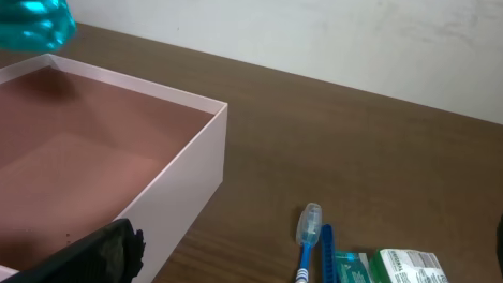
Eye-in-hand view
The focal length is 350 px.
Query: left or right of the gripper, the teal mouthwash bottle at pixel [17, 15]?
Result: left
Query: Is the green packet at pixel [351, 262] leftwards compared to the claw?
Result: nope
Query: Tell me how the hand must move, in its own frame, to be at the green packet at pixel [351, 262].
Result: right 0.039 metres, down 0.167 metres and forward 0.142 metres
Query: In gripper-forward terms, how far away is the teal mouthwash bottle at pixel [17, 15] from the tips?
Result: 0.146 metres
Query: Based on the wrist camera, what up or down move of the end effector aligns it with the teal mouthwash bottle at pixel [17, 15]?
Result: up 0.036 metres
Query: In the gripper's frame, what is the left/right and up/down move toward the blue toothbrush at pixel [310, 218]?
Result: right 0.005 metres and down 0.147 metres
